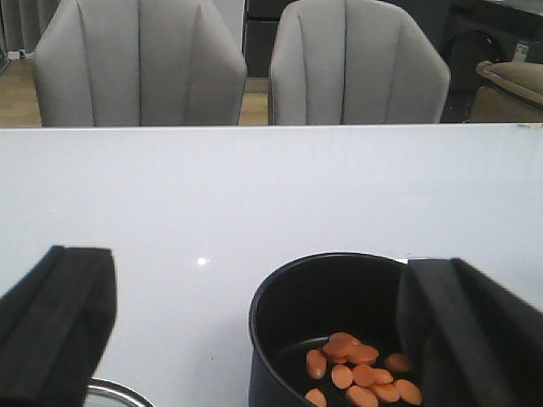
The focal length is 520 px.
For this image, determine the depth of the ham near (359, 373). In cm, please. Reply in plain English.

I'd estimate 43.0cm.

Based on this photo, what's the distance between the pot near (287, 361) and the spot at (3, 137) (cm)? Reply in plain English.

Just about 57.3cm.

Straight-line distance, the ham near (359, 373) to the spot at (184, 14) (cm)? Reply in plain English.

Estimated: 103.3cm.

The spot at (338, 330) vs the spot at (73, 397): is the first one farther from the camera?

yes

